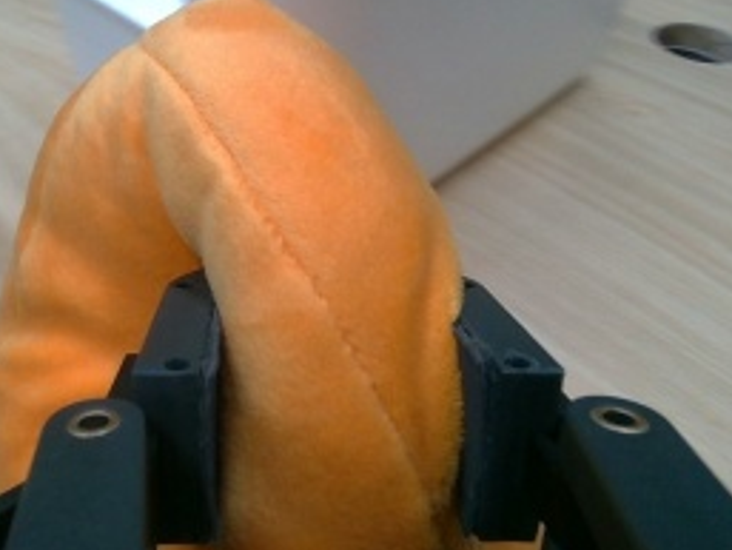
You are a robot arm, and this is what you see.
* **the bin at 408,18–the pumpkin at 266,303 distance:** 0.158 m.
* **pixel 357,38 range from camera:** 0.192 m.
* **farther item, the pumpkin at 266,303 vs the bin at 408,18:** The bin.
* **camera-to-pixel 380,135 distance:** 0.089 m.
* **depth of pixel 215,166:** 0.078 m.
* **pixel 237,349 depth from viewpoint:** 0.077 m.
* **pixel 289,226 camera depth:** 0.077 m.
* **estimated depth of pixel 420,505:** 0.078 m.
